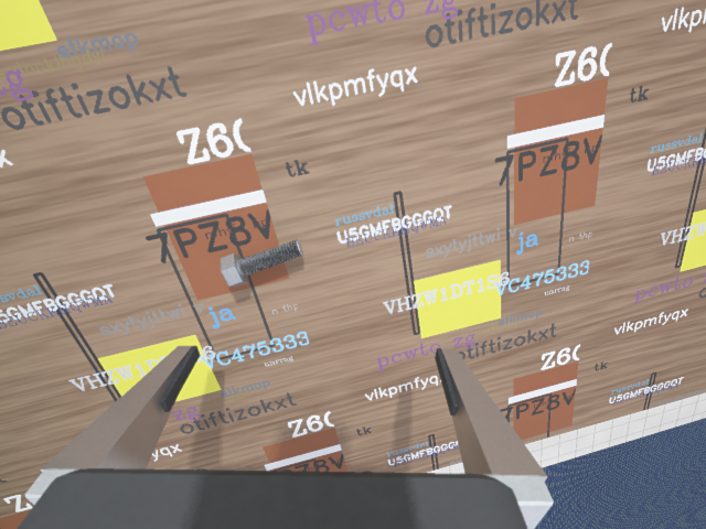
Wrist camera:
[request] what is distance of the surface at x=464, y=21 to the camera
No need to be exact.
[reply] ~12cm.
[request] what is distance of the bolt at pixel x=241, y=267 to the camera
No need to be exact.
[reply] ~13cm.
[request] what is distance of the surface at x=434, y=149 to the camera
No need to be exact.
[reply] ~13cm.
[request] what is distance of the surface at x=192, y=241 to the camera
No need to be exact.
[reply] ~13cm.
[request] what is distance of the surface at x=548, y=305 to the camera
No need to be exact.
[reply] ~17cm.
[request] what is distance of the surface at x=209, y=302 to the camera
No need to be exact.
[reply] ~14cm.
